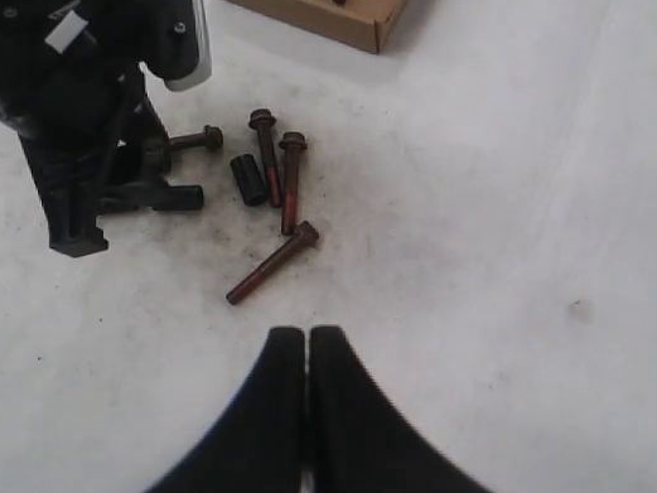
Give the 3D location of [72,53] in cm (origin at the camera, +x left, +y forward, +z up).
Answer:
(11.0, 25.8, 8.3)

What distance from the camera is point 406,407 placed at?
38.4 centimetres

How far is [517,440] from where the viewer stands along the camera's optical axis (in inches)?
14.71

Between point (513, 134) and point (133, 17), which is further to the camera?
point (513, 134)

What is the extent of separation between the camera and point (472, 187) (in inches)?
16.61

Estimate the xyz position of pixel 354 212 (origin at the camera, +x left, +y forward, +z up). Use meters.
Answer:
(-0.018, 0.424, 0.023)

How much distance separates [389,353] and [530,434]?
0.091 metres

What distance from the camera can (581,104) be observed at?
434 millimetres

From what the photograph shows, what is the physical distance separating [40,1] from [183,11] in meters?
0.059

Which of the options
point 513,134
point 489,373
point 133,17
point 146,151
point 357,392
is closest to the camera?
point 357,392

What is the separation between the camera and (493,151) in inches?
16.86

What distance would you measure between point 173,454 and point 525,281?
24.3 centimetres

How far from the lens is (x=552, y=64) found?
44.4 cm

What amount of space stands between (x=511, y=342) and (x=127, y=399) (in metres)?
0.242

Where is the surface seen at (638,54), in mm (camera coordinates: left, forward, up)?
(-220, 441, 136)

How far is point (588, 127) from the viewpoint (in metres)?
0.428

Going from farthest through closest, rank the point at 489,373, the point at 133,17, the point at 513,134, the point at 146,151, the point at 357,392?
the point at 513,134, the point at 489,373, the point at 146,151, the point at 133,17, the point at 357,392

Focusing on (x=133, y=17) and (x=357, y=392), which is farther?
(x=133, y=17)

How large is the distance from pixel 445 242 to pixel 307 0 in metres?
0.198

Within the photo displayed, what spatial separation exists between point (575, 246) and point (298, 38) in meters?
0.251

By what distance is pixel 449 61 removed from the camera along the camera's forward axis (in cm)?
45.3

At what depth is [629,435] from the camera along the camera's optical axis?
1.213 ft

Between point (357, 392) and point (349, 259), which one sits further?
point (349, 259)
